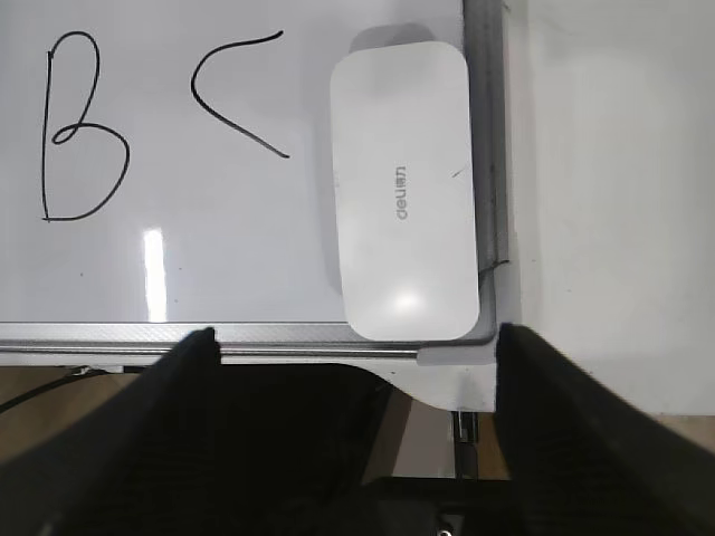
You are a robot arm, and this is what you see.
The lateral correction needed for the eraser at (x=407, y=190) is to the right.
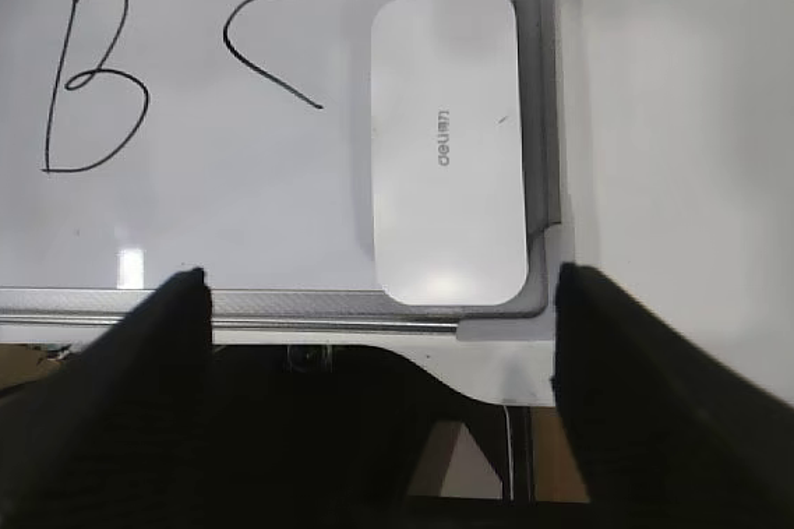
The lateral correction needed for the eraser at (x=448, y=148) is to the right.
